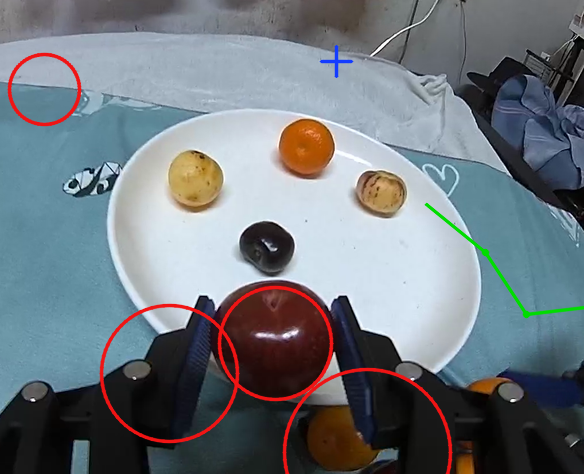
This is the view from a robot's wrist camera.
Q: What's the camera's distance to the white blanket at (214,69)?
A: Looks like 16.7 inches.
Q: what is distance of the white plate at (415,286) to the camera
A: The camera is 9.6 inches from the white plate at (415,286).
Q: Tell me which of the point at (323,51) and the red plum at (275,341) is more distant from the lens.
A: The point at (323,51) is farther.
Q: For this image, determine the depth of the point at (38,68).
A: It's roughly 13.7 inches from the lens.
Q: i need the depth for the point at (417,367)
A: I'd estimate 3.2 inches.
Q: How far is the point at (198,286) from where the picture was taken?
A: Close to 8.0 inches.
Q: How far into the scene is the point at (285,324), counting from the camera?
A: Somewhere near 4.1 inches.
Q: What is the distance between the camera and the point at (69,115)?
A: The point at (69,115) sits about 11.1 inches away.
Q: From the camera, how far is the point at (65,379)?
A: Approximately 5.7 inches.
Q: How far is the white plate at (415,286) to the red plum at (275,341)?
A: 6.7 inches or so.
